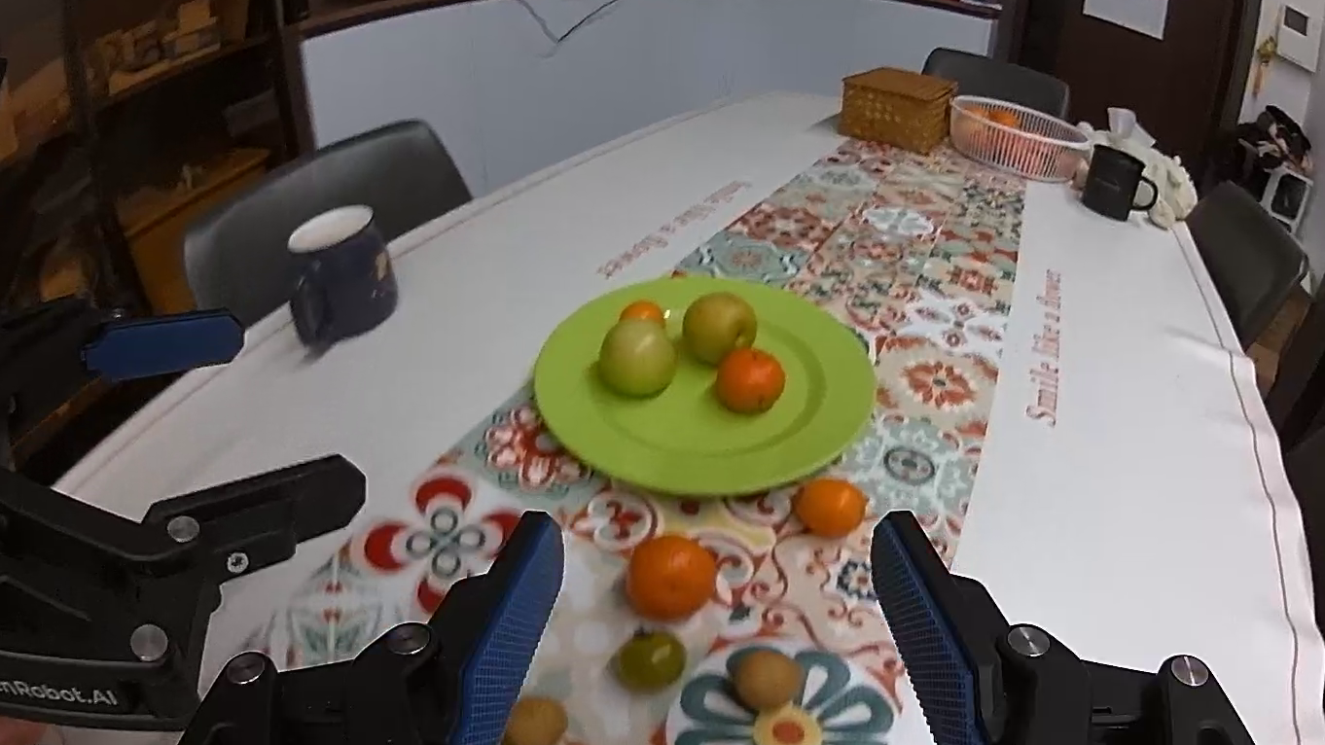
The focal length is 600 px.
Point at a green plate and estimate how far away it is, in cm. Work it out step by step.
Position in the image: (672, 443)
Edge pixels: (534, 386), (874, 386)
Size in pixels = 874 - 534 = 340 px
Actual size: about 21.4 cm
Depth = focal length * actual size / size in pixels = 600 * 21.4 / 340 = 37.8 cm
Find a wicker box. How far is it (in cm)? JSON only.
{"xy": [889, 104], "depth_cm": 85.1}
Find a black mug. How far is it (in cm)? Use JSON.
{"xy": [343, 275], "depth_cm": 39.9}
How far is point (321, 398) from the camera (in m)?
0.37
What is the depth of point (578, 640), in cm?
25.0
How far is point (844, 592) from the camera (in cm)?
27.7
